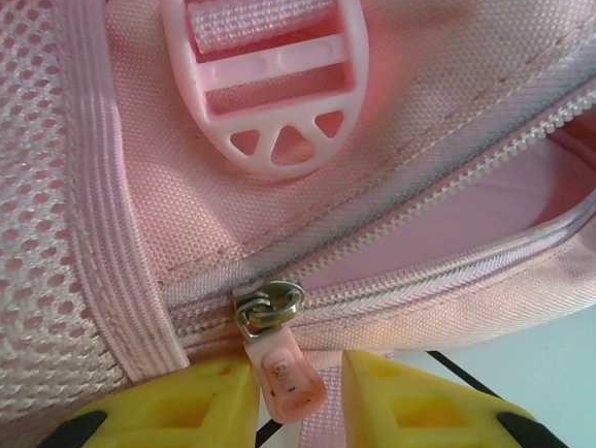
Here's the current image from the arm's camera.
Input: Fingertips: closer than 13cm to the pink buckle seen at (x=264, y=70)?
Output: yep
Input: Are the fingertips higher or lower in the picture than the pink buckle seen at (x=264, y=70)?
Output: lower
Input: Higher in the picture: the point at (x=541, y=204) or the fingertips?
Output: the point at (x=541, y=204)
